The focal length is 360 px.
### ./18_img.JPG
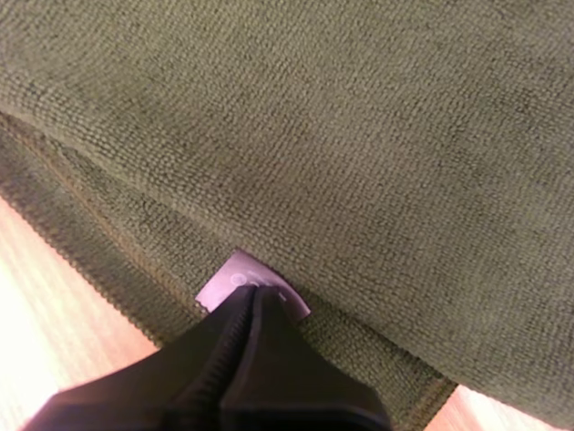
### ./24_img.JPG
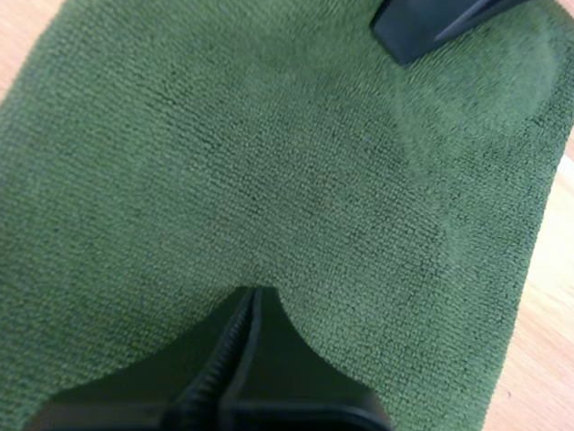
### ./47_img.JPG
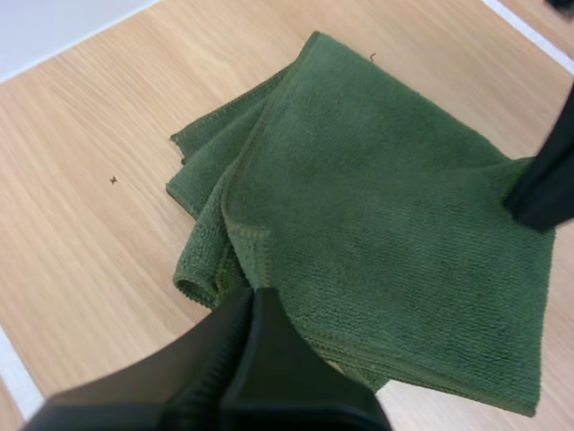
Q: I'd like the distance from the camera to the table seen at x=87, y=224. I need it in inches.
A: 9.0
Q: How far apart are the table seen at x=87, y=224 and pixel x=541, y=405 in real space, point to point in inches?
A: 11.8
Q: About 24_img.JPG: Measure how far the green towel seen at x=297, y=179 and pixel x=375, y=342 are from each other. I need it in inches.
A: 2.4
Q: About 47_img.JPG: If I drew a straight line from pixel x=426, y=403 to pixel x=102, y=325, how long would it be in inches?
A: 7.7
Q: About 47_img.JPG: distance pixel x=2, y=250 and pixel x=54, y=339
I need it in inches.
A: 2.6
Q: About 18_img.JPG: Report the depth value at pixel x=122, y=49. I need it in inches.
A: 6.4
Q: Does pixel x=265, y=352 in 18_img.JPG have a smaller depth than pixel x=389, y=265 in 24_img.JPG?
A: Yep.
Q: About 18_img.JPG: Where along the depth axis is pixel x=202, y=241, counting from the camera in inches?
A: 6.3
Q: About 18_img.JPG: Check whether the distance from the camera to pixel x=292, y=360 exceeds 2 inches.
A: Yep.
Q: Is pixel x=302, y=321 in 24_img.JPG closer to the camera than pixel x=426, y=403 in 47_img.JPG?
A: Yep.
